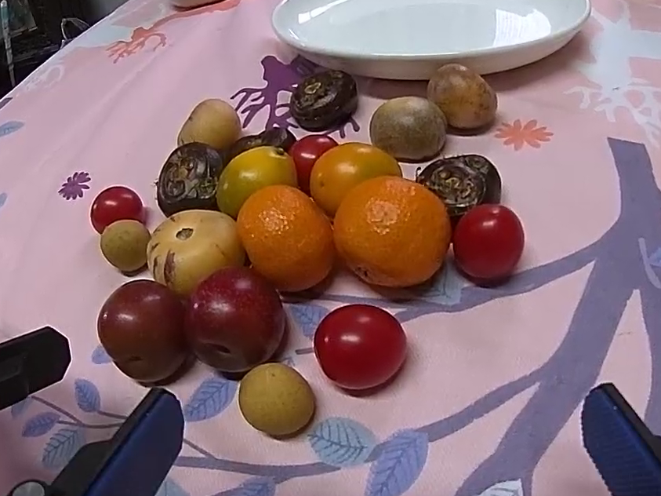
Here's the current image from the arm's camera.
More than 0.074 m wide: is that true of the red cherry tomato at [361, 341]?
no
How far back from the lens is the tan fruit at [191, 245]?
19.4 cm
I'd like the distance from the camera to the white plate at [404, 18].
37.9 cm
